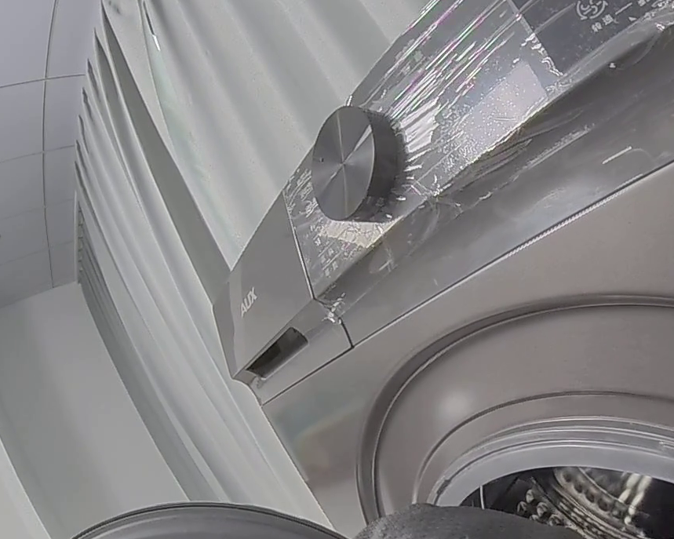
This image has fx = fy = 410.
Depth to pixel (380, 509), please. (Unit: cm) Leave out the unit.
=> 32.4
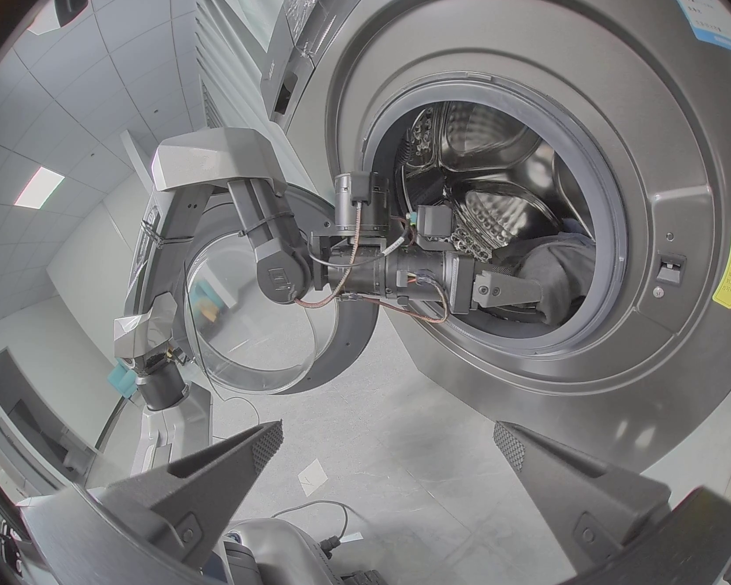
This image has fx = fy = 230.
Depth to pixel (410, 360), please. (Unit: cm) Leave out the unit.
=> 75.3
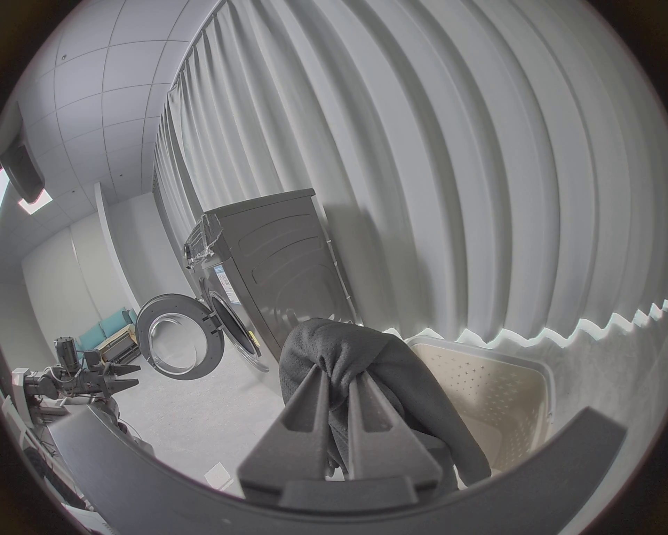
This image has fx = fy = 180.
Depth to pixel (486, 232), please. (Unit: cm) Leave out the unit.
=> 50.7
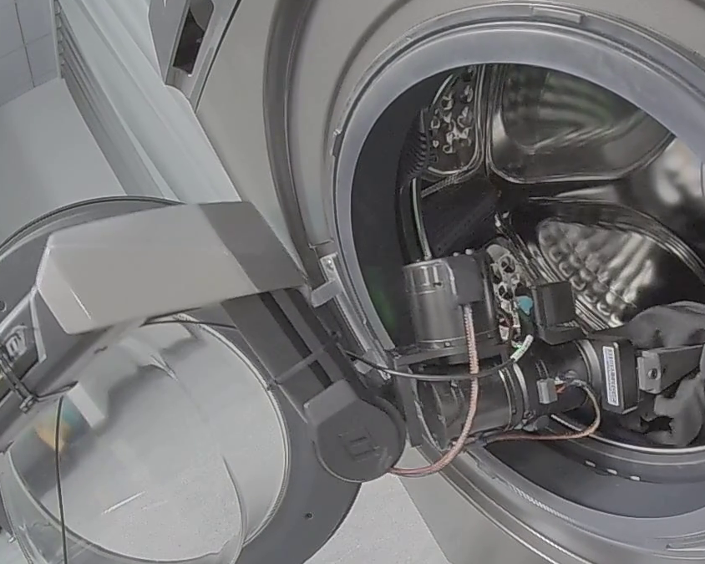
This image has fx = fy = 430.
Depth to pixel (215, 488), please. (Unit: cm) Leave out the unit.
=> 40.0
